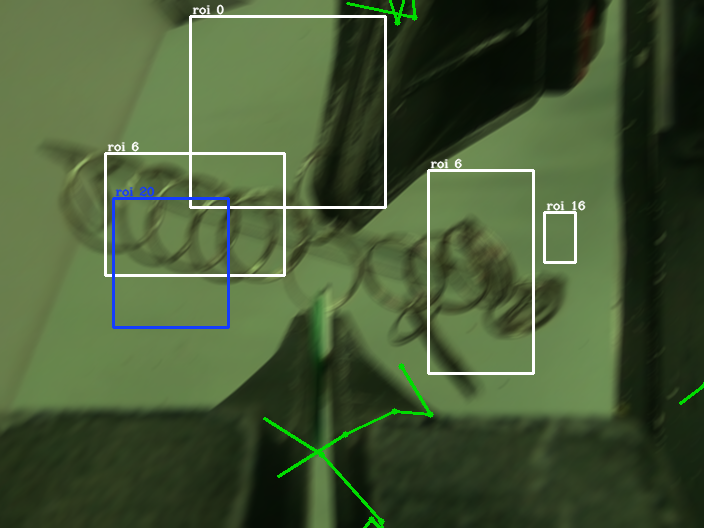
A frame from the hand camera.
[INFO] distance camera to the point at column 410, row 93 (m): 0.125
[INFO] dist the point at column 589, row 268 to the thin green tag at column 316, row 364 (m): 0.350
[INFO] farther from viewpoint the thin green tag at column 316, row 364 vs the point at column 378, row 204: point at column 378, row 204
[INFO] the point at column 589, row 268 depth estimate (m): 0.391
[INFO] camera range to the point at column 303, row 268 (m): 0.509
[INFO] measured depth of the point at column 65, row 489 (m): 0.030
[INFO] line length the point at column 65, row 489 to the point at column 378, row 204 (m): 0.106
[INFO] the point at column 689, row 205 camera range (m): 0.375
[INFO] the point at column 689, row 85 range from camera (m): 0.401
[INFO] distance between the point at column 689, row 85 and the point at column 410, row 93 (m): 0.391
